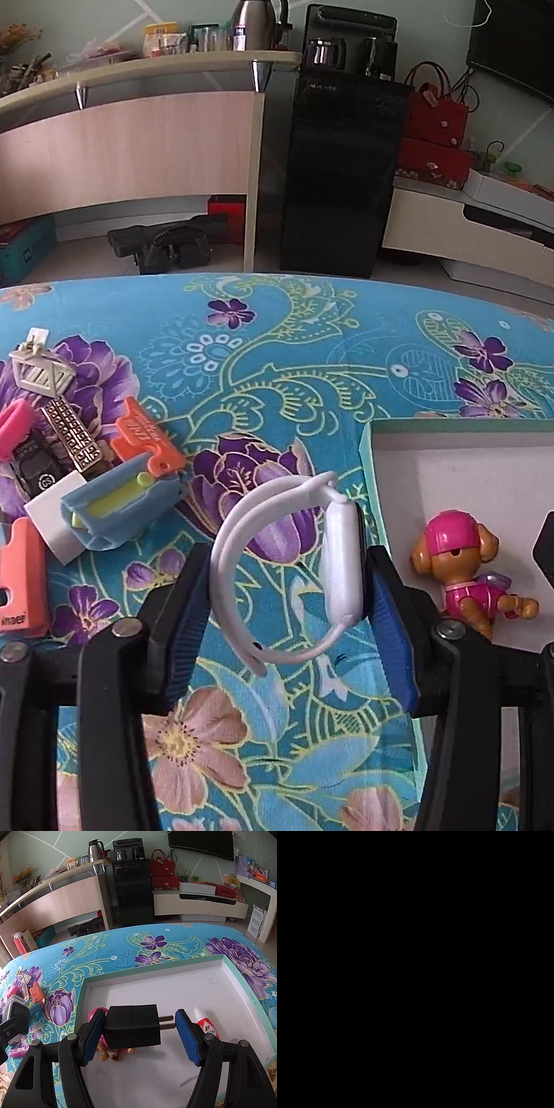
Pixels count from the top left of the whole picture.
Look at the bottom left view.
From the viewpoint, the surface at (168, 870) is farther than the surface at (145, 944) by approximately 75.2 cm.
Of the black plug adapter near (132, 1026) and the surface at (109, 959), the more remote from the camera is the surface at (109, 959).
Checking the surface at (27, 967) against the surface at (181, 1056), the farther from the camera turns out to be the surface at (27, 967).
